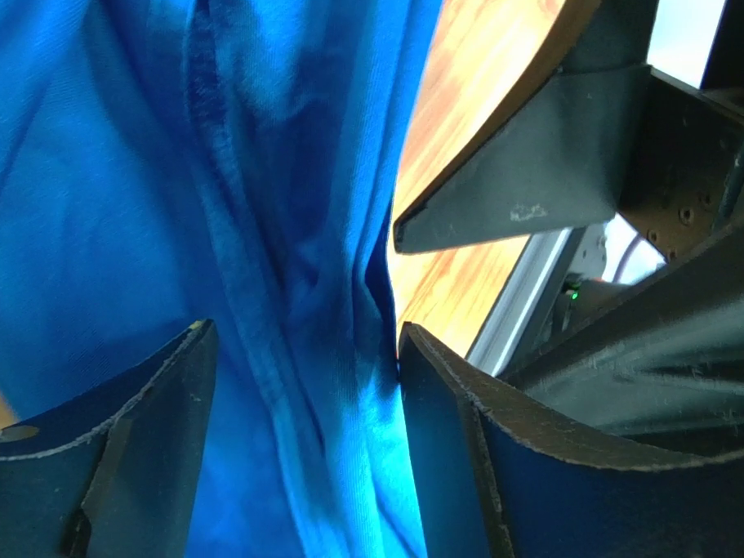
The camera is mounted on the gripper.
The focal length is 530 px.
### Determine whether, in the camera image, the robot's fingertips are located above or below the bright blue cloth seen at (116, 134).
below

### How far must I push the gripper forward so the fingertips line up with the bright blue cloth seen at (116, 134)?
2.1 centimeters

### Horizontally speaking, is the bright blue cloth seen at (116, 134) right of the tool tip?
no

